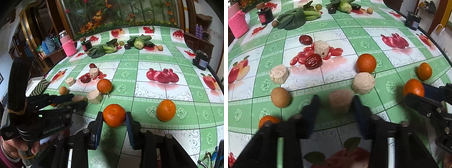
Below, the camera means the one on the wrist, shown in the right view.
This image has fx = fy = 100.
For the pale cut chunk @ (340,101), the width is 27 millimeters.
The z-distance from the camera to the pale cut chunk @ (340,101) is 109 millimeters.
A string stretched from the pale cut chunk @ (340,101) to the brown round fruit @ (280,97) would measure 72 millimeters.
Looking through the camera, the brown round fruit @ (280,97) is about 108 millimeters away.
